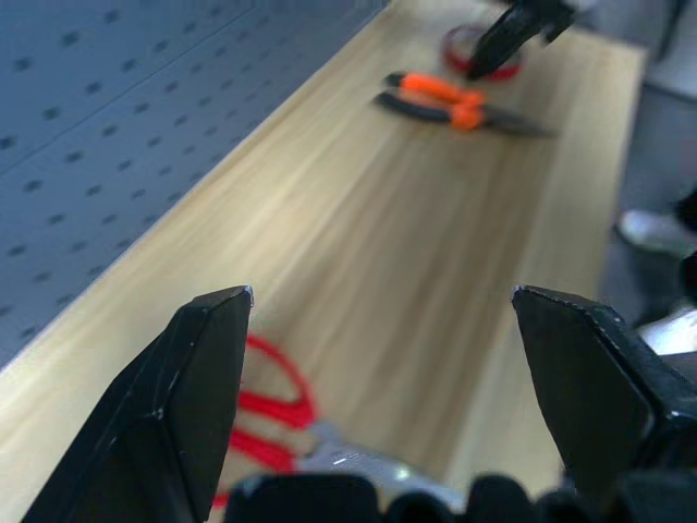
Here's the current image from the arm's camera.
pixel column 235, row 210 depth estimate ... 31 cm.
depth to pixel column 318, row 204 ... 32 cm.
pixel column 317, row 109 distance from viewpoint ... 37 cm.
